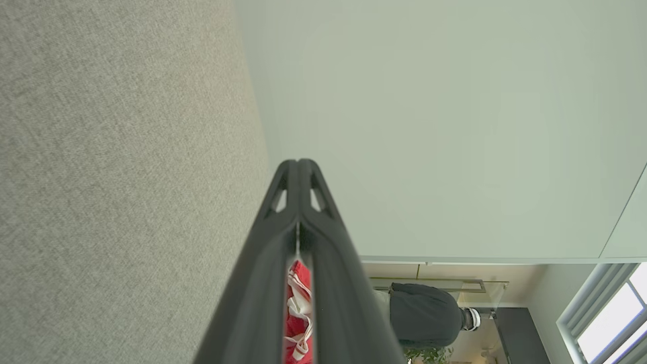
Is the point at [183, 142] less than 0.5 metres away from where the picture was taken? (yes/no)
Yes.
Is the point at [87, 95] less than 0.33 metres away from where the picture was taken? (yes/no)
Yes.
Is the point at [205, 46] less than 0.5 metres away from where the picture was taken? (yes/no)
Yes.
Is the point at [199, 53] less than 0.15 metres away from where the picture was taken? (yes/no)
No.
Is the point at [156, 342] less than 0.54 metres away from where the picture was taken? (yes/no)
Yes.
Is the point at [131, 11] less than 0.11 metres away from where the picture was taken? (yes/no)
No.
